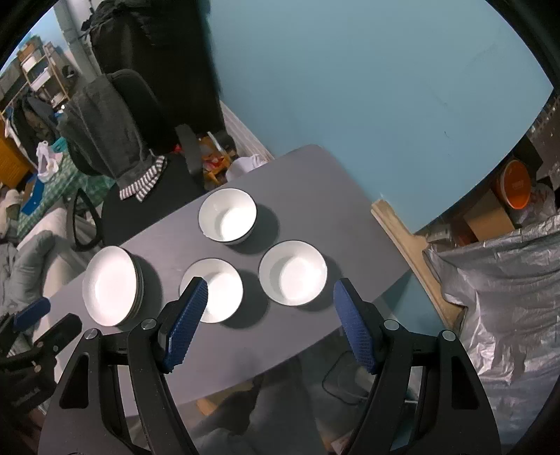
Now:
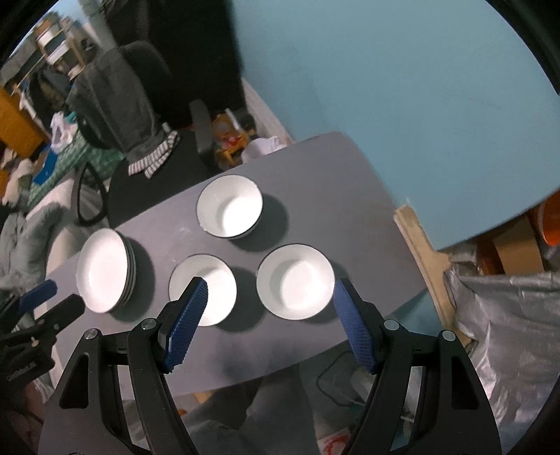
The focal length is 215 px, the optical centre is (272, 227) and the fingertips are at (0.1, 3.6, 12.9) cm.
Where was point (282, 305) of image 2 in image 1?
[282, 297]
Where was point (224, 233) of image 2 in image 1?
[224, 239]
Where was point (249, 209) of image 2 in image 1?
[245, 216]
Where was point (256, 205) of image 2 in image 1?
[251, 212]
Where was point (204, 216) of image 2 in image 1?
[206, 224]
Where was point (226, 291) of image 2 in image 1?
[231, 291]
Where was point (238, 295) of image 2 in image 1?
[242, 294]
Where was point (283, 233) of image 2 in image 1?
[276, 234]
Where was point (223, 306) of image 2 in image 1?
[228, 304]
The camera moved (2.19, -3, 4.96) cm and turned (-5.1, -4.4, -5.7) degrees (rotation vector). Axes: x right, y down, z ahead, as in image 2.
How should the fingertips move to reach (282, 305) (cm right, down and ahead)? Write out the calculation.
In image 1: (282, 297)
Lens distortion: small
With the camera's turn undone = (282, 297) rotated by (5.1, 4.4, 5.7) degrees = (292, 278)
Shift in y = 278 - 305 = -27 px
Pixels from centre = 278 - 227 = 51 px
Depth = (focal length * move down - pixels from centre * move ahead) / shift = (215 * (-3) - 51 * 4.96) / (-27) = (-645 - 252.96) / (-27) = -897.96 / (-27) = 33.3 cm
Right of the camera: about 1.7 cm
Down from the camera: about 12.8 cm
From the fingertips = (right, down, depth) - fingertips = (1.7, 12.8, 33.3) - (0.1, 3.6, 12.9) = (1.6, 9.2, 20.4) cm
Between the fingers? no
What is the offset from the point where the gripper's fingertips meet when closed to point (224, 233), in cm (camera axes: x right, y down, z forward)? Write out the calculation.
In image 1: (224, 239)
Lens distortion: small
With the camera's turn undone = (224, 239) rotated by (5.1, 4.4, 5.7) degrees = (241, 216)
Shift in x = 241 - 224 = 17 px
Pixels from centre = 241 - 272 = -31 px
Depth = (focal length * move right - pixels from centre * move ahead) / shift = (215 * 2.19 - (-31) * 4.96) / 17 = (470.85 - (-153.76)) / 17 = 624.61 / 17 = 36.7 cm
Right of the camera: about -8.3 cm
Down from the camera: about 1.2 cm
From the fingertips = (right, down, depth) - fingertips = (-8.3, 1.2, 36.7) - (0.1, 3.6, 12.9) = (-8.4, -2.4, 23.8) cm
Between the fingers? no
